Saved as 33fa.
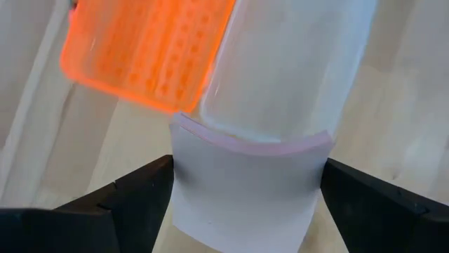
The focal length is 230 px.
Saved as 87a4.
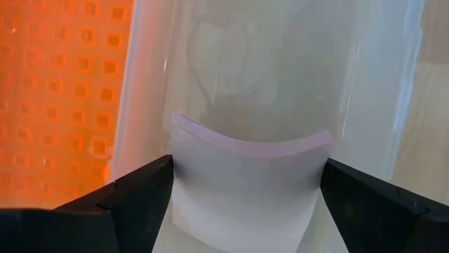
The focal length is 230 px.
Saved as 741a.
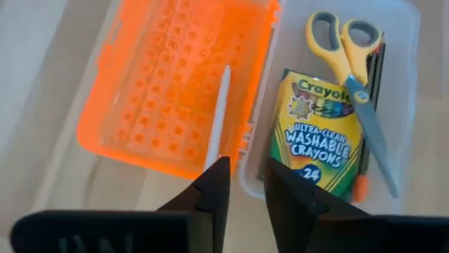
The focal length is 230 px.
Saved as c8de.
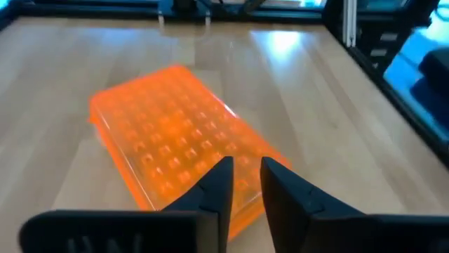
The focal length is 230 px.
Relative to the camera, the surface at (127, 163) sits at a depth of 20 centimeters.
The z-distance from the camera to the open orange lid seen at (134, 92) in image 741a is 23 centimeters.
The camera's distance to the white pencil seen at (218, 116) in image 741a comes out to 23 centimeters.
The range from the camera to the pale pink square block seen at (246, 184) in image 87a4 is 10 centimeters.
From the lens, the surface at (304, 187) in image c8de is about 7 centimeters away.
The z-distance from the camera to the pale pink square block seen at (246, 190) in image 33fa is 10 centimeters.
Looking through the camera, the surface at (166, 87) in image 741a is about 23 centimeters away.
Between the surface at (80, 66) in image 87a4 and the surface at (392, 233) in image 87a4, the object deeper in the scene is the surface at (80, 66) in image 87a4.
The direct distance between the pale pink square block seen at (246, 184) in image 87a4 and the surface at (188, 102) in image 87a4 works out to 7 centimeters.
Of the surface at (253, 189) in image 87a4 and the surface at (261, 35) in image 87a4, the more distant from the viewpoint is the surface at (261, 35) in image 87a4.
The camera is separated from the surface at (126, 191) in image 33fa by 7 centimeters.
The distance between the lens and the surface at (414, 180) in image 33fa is 27 centimeters.
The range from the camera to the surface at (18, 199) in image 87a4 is 15 centimeters.
